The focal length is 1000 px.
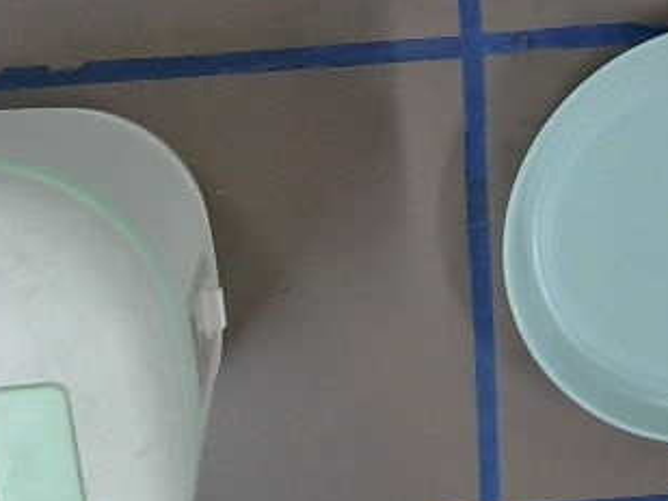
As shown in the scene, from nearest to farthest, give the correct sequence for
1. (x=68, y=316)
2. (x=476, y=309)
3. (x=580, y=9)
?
(x=68, y=316), (x=580, y=9), (x=476, y=309)

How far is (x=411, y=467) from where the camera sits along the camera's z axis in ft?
1.664

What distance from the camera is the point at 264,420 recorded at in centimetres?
50.0

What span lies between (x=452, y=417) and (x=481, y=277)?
0.243ft

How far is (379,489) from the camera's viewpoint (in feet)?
1.675

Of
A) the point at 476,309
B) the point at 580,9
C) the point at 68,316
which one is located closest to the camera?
the point at 68,316

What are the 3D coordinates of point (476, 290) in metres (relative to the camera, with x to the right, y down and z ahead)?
(0.068, 0.019, 0.478)

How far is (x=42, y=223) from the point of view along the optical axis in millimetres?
291

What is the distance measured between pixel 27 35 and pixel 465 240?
8.67 inches

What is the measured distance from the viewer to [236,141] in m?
0.457

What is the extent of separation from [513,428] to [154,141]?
0.226 metres

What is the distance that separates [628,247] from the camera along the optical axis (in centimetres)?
46.2

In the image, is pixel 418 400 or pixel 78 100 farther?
pixel 418 400

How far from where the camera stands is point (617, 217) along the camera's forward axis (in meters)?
0.457

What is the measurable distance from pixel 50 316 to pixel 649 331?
296 millimetres

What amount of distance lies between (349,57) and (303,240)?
8.9 cm

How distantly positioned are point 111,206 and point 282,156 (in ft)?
0.505

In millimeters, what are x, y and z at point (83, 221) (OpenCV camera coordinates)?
(-74, -9, 299)

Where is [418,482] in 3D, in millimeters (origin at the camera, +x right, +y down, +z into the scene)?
(42, 116, 510)

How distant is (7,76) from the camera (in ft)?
1.473

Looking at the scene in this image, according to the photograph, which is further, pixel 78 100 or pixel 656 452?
pixel 656 452

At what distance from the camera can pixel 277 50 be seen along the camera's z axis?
44.4 cm

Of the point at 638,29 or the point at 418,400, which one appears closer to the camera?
the point at 638,29
